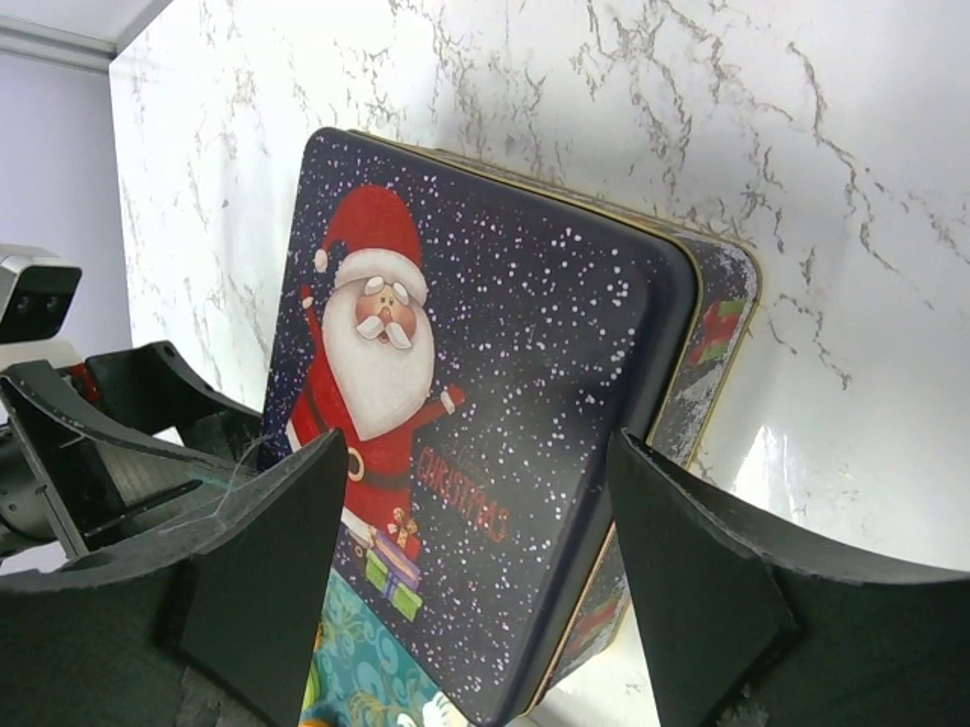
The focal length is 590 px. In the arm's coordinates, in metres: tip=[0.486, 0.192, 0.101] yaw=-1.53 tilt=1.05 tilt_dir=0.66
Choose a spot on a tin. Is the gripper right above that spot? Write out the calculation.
Tin: at (502, 408)
Where the gripper would land: (531, 434)
Error right in the image: about -0.011 m
Error up in the image: about 0.006 m
Image right, in the arm's axes = (cos(yaw), sin(yaw)) = (cos(-1.53), sin(-1.53)) = (0.041, -0.999)
Image up, in the arm's axes = (-sin(yaw), cos(yaw)) = (0.999, 0.041)
Move = error right * image right + error up * image up = -0.011 * (0.041, -0.999) + 0.006 * (0.999, 0.041) = (0.006, 0.011) m
Target = tip + move = (0.486, 0.192) + (0.006, 0.011) = (0.492, 0.203) m
Length of the move = sqrt(0.006^2 + 0.011^2) = 0.013 m
Lined up (within 0.02 m)? 0.013 < 0.02, so yes
